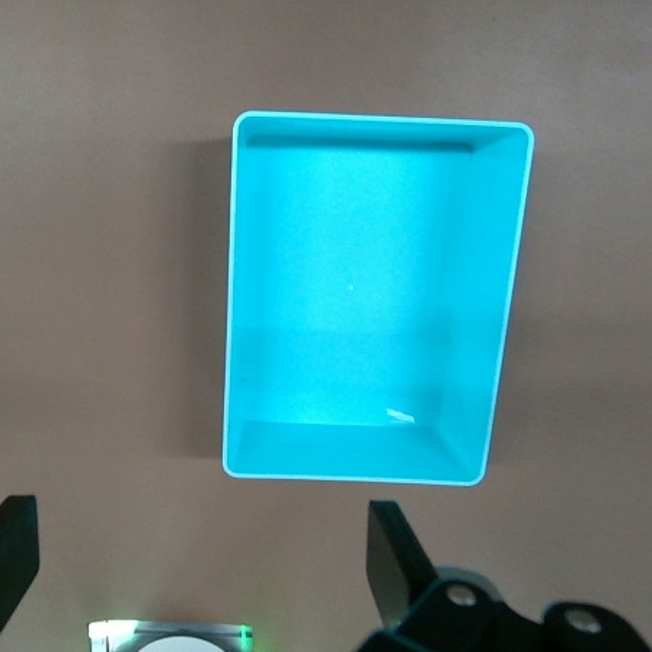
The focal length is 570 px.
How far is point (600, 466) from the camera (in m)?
0.627
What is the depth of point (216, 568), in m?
0.660
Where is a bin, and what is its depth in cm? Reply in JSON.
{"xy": [366, 296], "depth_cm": 58.8}
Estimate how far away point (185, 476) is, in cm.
63.6
